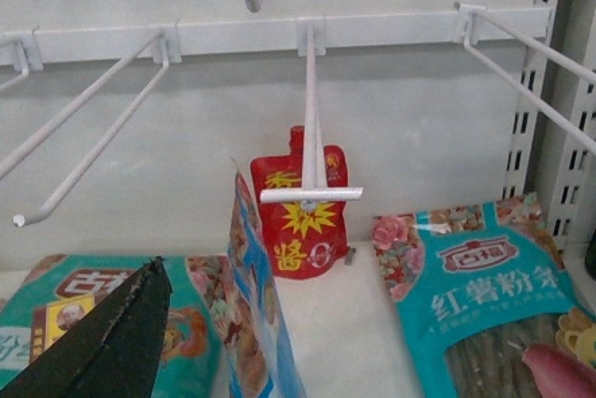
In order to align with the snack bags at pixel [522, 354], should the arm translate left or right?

Right.

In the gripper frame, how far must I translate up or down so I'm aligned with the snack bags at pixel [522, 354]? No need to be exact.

Down 290 mm.

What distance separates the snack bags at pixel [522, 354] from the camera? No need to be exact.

445 mm.

